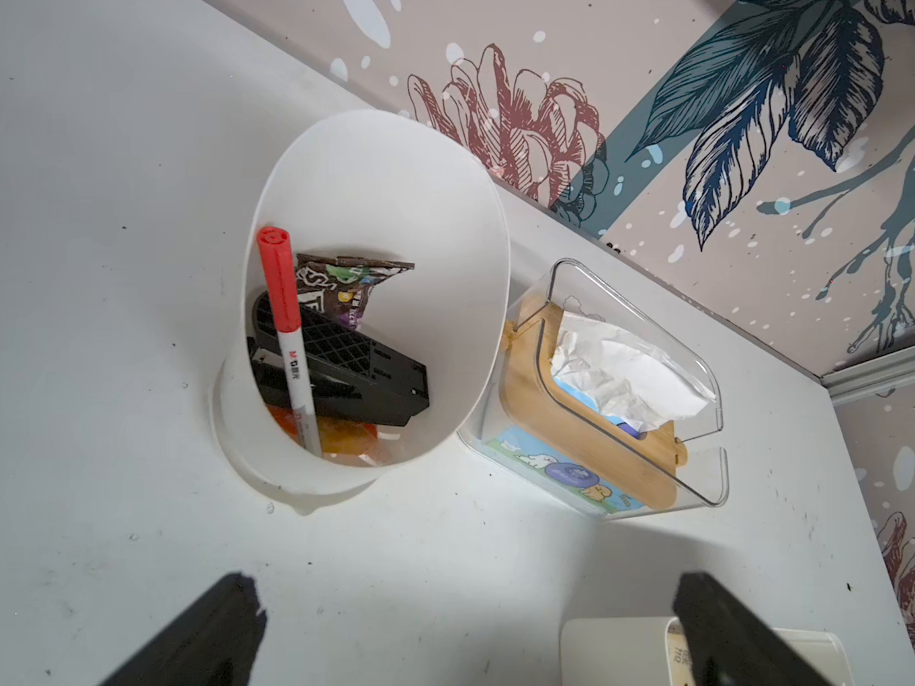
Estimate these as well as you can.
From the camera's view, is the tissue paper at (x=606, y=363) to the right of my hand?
Yes
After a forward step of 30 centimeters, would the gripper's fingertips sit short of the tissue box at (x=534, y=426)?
No
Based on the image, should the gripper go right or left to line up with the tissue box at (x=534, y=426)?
Right
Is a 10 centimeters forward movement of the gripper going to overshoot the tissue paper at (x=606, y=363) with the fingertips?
No
